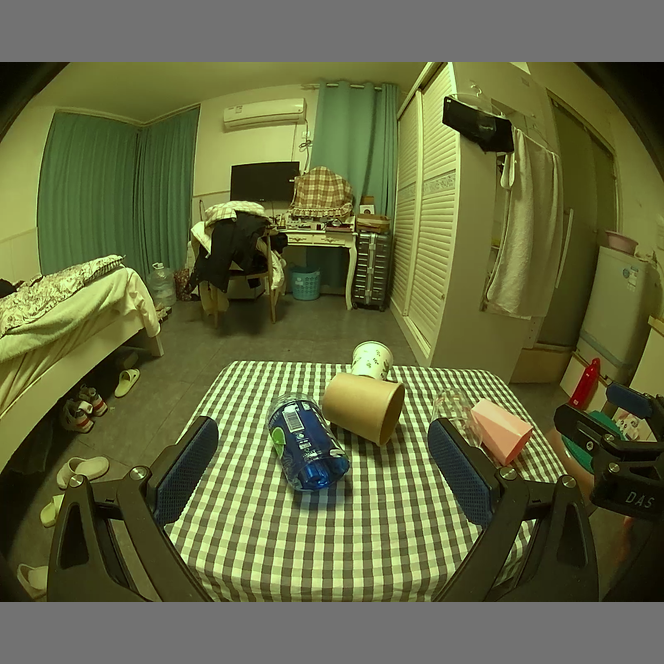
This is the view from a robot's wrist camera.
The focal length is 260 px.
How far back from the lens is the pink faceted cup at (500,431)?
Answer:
Approx. 26.7 centimeters.
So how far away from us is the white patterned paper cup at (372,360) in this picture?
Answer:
Approx. 39.8 centimeters.
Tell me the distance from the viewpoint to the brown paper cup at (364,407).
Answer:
Approx. 29.4 centimeters.
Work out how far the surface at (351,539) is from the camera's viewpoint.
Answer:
Approx. 20.1 centimeters.
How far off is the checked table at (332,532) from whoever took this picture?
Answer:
Approx. 20.9 centimeters.
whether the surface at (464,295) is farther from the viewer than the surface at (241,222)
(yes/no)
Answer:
No.
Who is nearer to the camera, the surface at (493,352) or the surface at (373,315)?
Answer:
The surface at (493,352).
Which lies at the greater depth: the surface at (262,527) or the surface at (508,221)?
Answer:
The surface at (508,221).
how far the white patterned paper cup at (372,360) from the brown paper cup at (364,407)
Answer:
Approx. 11.9 centimeters.
